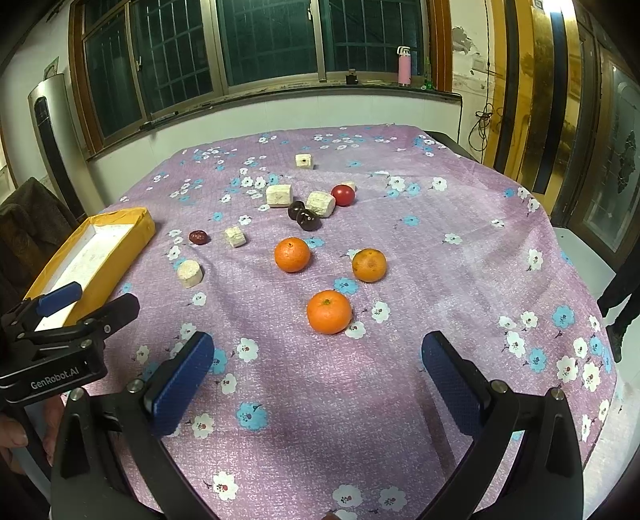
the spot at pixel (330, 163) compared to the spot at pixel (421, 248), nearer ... the spot at pixel (421, 248)
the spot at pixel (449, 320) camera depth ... 17.7 cm
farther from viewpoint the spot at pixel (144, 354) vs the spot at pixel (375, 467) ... the spot at pixel (144, 354)
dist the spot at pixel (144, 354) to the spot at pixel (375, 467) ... 20.9 cm
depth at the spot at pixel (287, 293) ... 21.6 cm
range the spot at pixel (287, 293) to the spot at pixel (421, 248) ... 14.3 cm
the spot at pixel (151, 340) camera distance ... 18.5 cm
